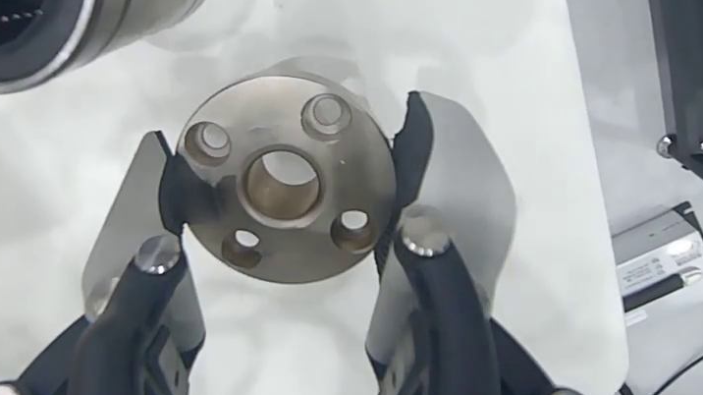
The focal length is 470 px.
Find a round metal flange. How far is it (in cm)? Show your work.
Position in the image: (292, 129)
Edges: (214, 189), (391, 160)
Size in pixels = √((391 - 214)² + (189 - 160)²) = 179 px
Physical size ≈ 4.3 cm
Depth = focal length · physical size / size in pixels = 470 · 4.3 / 179 = 11.3 cm
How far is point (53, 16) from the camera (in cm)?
7.4
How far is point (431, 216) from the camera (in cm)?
8.8
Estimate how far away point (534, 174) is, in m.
0.14
